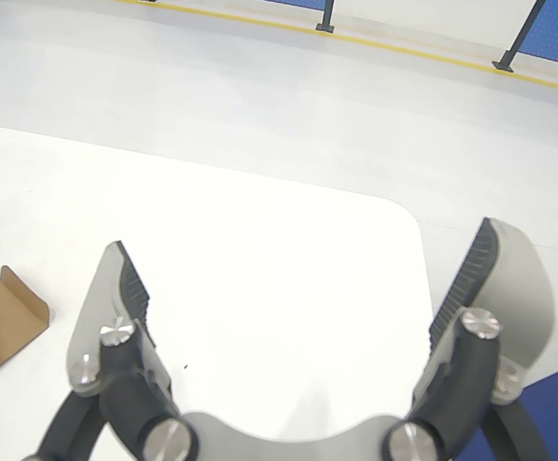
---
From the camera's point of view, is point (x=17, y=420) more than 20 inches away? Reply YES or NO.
NO
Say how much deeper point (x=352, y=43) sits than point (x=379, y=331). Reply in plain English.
86.7 inches more distance.
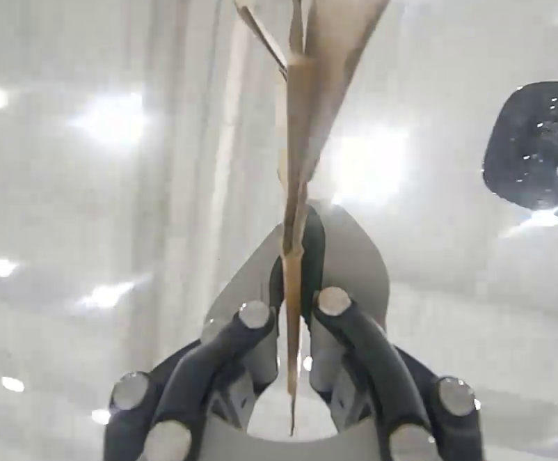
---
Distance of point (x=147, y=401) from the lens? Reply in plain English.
2.7 inches or so.
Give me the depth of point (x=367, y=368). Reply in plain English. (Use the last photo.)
Depth: 2.8 inches.
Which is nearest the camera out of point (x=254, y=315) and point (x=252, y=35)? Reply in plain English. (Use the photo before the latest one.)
I'd say point (x=254, y=315).
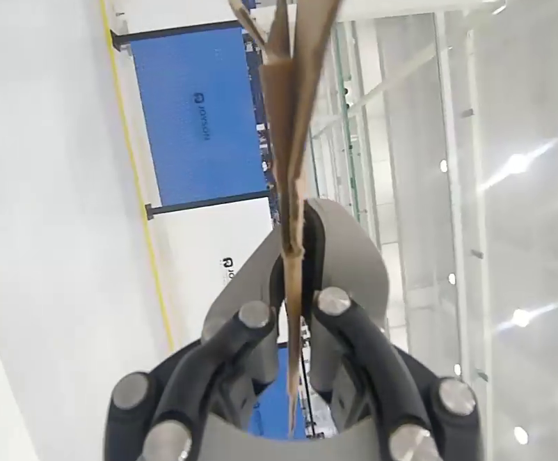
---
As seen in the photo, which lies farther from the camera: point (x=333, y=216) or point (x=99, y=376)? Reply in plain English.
The farther one is point (x=99, y=376).
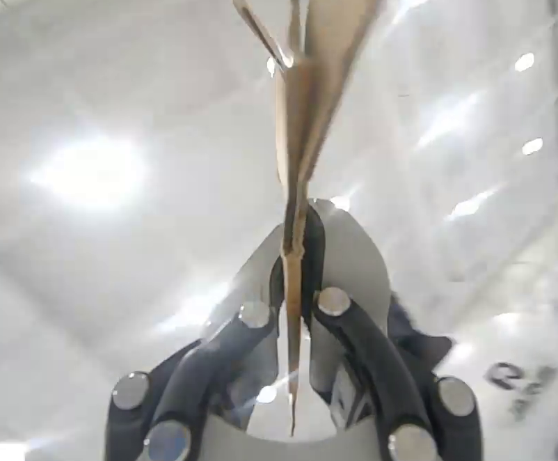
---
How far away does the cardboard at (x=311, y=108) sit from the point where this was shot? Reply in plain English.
Close to 3.0 inches.
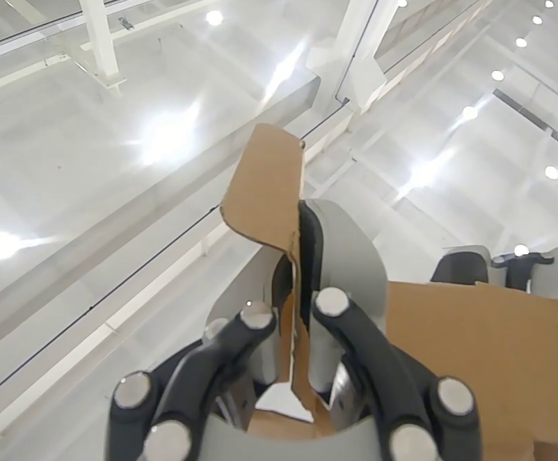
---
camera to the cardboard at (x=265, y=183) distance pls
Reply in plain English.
I'd say 4.9 inches.
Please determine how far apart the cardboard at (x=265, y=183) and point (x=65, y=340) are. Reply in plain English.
About 184.3 inches, straight-line.
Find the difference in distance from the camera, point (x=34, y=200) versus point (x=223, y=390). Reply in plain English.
By about 140.7 inches.
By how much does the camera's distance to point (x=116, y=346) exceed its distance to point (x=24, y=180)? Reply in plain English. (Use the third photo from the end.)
25.9 inches farther.
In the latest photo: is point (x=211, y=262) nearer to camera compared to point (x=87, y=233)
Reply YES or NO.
NO
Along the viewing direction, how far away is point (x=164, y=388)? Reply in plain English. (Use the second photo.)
I'd say 2.8 inches.
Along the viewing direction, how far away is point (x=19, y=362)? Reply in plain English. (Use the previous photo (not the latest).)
Maybe 150.1 inches.
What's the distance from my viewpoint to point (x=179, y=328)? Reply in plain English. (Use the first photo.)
That's 12.2 inches.
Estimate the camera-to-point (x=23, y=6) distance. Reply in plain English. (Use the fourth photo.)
It's roughly 125.2 inches from the lens.
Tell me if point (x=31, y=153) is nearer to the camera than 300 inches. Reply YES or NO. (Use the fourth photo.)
YES
